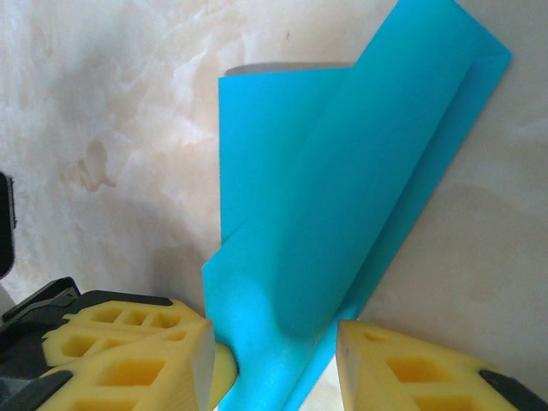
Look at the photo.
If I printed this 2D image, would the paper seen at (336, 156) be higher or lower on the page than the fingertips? higher
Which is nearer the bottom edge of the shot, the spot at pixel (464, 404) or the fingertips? the spot at pixel (464, 404)
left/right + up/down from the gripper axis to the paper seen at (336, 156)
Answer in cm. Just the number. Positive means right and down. +1.4, -4.8
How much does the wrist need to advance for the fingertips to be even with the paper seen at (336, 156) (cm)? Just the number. 1.1
